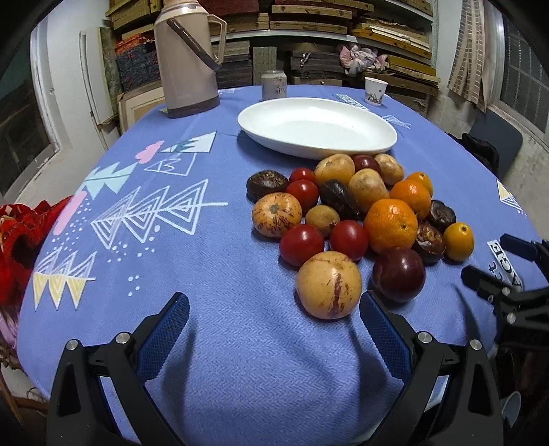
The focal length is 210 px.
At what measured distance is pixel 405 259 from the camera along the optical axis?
0.119m

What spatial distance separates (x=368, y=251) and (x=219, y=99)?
578mm

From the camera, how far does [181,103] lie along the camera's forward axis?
0.437 m

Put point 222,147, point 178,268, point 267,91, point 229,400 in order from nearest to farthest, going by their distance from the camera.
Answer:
point 229,400 < point 178,268 < point 222,147 < point 267,91

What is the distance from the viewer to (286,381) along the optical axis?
0.340 ft

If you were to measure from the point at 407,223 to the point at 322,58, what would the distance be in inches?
60.99

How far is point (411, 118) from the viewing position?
446 millimetres

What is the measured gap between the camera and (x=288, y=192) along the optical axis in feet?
0.621

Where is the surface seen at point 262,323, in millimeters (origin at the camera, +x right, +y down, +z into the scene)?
(-9, 59, 131)

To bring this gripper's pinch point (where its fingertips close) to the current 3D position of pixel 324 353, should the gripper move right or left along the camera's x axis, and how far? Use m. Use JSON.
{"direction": "right", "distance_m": 0.031}

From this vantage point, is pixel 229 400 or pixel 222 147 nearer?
pixel 229 400

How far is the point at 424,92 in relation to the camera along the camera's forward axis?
107.0 cm

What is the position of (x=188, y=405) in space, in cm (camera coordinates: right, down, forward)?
(-5.4, 10.7, 9.0)

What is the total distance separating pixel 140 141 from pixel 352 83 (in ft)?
4.968

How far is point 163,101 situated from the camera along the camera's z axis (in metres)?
1.097

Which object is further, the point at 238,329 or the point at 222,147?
the point at 222,147

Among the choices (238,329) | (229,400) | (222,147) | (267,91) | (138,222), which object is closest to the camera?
(229,400)

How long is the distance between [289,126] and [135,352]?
371 millimetres

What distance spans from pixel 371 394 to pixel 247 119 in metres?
0.379

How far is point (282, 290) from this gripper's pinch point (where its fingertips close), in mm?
19

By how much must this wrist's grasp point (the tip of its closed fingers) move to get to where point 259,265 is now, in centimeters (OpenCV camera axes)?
(-1.2, -1.0, 3.2)

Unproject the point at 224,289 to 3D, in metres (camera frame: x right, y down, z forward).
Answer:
(-0.037, 0.041, 0.149)

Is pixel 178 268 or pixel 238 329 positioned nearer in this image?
pixel 238 329

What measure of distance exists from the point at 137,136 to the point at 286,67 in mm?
1407

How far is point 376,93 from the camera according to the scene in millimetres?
475

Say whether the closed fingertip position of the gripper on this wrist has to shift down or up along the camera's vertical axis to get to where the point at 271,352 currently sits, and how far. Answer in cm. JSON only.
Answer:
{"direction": "down", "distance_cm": 4.0}

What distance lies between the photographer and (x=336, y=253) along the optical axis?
13.1 cm
